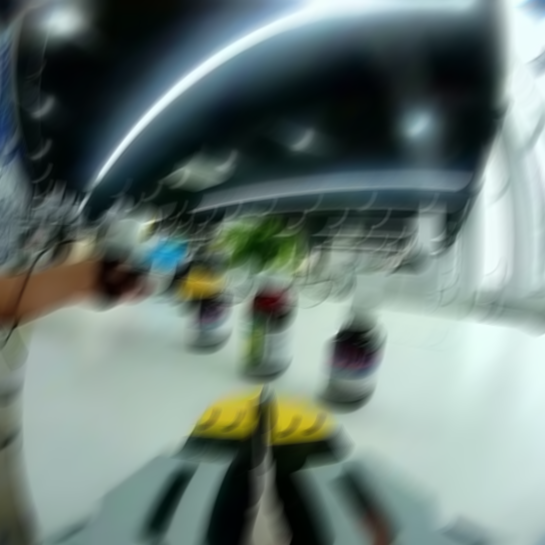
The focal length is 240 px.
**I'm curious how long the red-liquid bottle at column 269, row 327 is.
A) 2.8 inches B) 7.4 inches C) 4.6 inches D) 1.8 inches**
C)

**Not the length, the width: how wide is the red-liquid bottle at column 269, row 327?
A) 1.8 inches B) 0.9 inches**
A)

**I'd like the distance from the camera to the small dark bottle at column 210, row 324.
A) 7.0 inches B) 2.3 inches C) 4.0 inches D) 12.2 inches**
D)

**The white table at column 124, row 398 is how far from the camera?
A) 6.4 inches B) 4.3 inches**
A)

